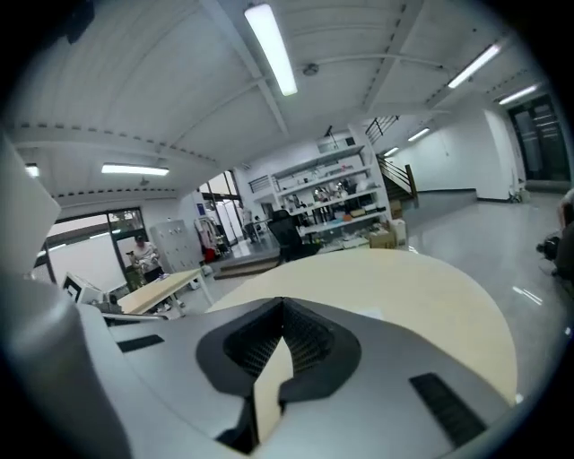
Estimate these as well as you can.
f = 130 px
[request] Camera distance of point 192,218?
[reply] That's 407 cm.
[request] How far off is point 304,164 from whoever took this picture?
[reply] Point 304,164 sits about 235 cm away.
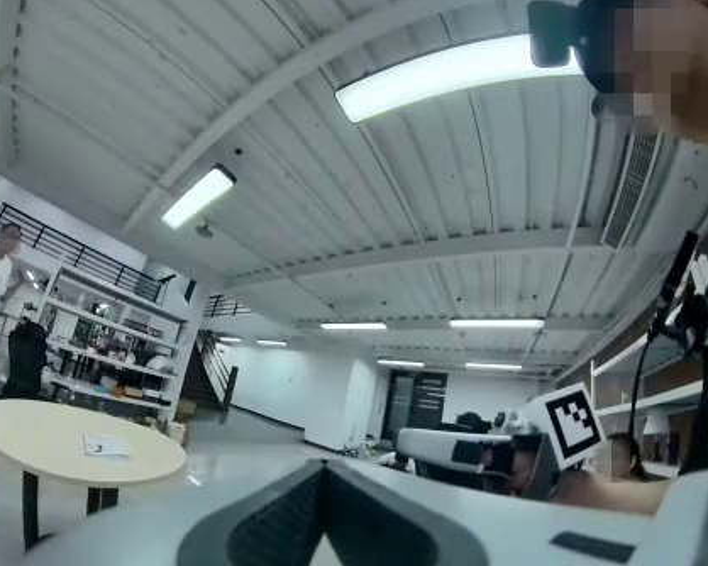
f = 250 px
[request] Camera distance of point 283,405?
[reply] That's 524 cm.
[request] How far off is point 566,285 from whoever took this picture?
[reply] Point 566,285 sits about 264 cm away.
